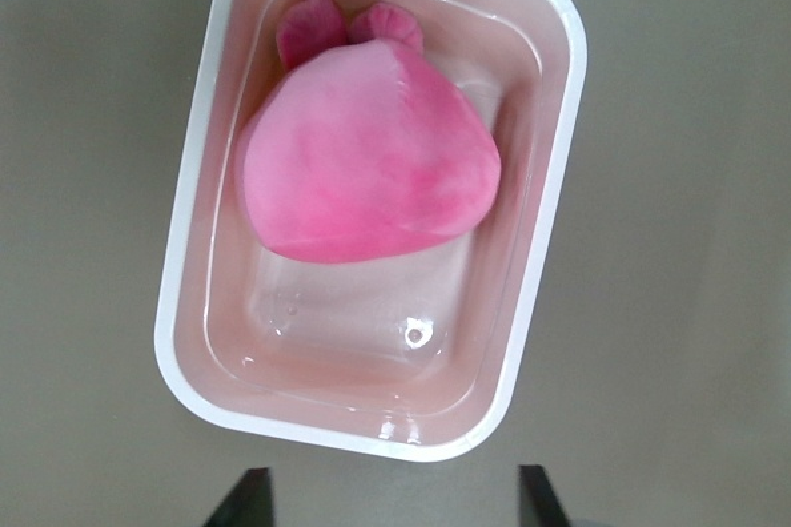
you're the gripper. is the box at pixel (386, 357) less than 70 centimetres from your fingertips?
Yes.
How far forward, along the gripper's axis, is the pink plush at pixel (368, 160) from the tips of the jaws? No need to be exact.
Estimated 19 centimetres.
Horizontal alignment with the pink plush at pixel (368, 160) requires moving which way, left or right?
I'm going with left.
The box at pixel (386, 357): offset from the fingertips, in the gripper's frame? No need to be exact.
Move 2 centimetres left, 3 centimetres down and 30 centimetres forward.
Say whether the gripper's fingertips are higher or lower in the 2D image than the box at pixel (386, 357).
In the 2D image, the gripper's fingertips appear lower than the box at pixel (386, 357).
